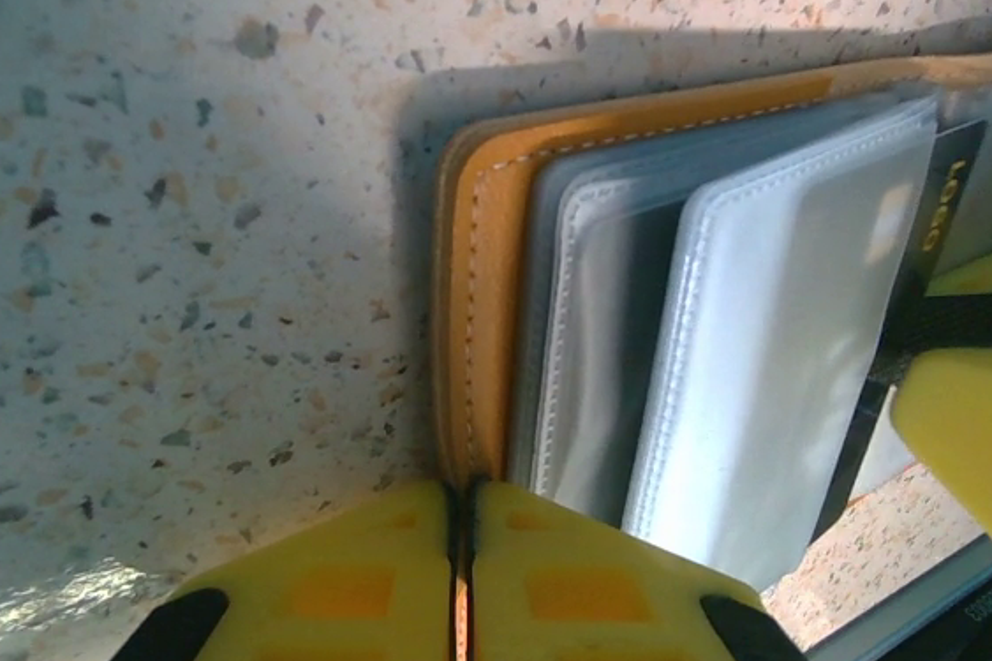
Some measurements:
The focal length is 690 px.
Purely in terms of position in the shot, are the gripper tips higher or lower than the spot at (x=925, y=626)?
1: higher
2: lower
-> 1
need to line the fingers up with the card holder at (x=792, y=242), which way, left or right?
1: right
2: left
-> 1
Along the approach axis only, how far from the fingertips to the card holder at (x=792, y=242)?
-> 0.6 centimetres
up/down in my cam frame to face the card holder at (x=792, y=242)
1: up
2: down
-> 1
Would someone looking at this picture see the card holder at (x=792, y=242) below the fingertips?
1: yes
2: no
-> 2
